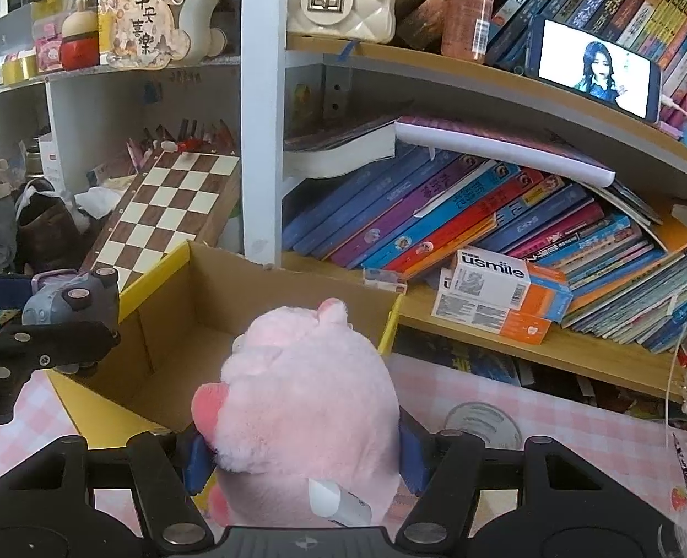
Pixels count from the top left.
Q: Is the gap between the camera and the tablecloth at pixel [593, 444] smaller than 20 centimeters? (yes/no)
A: No
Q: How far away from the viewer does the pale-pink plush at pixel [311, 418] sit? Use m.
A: 0.102 meters.
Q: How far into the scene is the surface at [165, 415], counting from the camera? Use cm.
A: 37.0 centimeters, roughly.
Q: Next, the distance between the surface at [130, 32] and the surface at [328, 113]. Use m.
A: approx 0.346 meters
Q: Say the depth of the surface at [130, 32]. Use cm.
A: It's 36.1 centimeters away.
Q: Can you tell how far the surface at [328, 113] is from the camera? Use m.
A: 0.635 meters or so.
